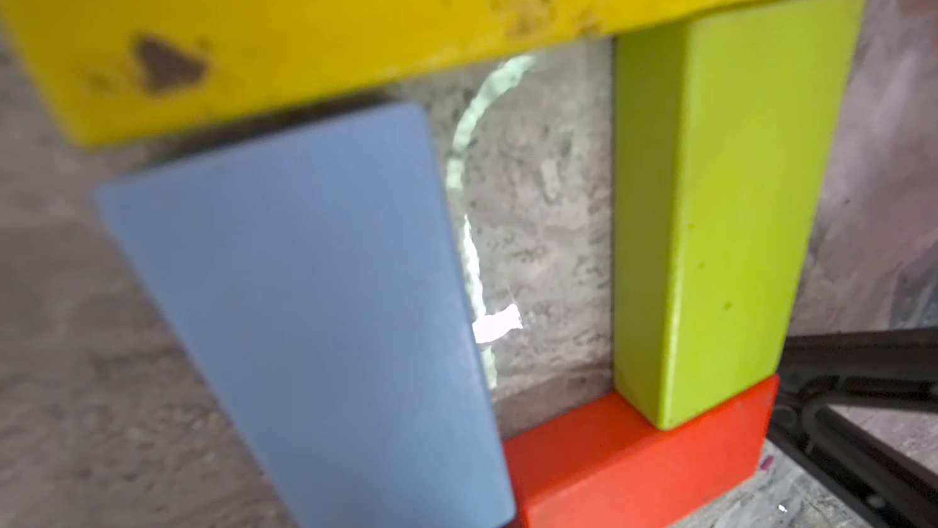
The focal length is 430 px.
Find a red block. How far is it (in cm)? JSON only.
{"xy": [629, 491], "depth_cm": 8.2}
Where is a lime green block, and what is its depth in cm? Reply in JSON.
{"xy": [720, 210], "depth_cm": 6.1}
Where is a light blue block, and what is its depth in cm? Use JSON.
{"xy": [308, 342], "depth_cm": 4.5}
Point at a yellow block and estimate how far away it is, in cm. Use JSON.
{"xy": [347, 26], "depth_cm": 3.6}
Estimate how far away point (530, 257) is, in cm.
6.9
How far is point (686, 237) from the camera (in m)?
0.060
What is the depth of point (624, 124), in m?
0.062
